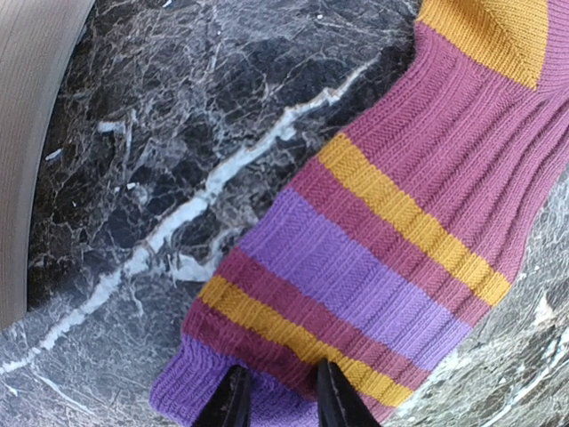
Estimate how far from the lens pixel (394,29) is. 80 mm or so.
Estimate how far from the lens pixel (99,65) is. 84 mm or so.
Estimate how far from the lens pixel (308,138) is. 87 mm or so.
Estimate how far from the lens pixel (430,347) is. 89 mm or so.
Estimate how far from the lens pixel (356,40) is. 82 mm or so.
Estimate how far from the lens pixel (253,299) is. 88 mm or so.
